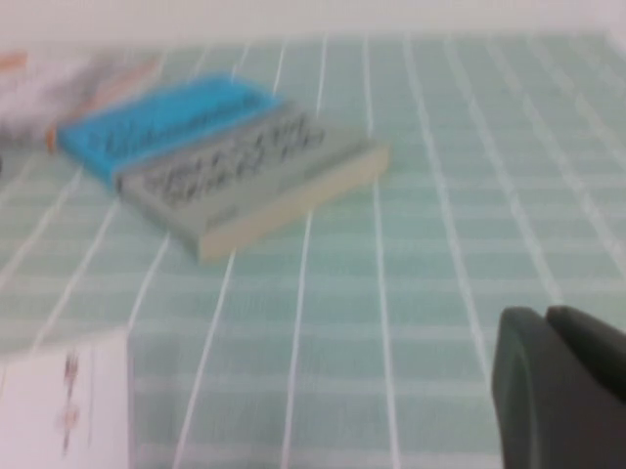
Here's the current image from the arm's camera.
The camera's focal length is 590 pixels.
- How far into the scene is the blue-and-grey book at column 220, row 162, counting from the camera?
- 0.450 m.
- I need to know which is nearer the camera, the surface at column 144, row 252 or the surface at column 106, row 46.
- The surface at column 144, row 252.
- Is the surface at column 72, row 235 set back farther from the camera than the surface at column 570, row 401? Return a boolean.
- True
- What's the distance to the surface at column 144, row 286 from the camera position?
- 0.363 m.
- depth check: the surface at column 583, row 191 vs the surface at column 146, row 26, which is farther
- The surface at column 146, row 26.
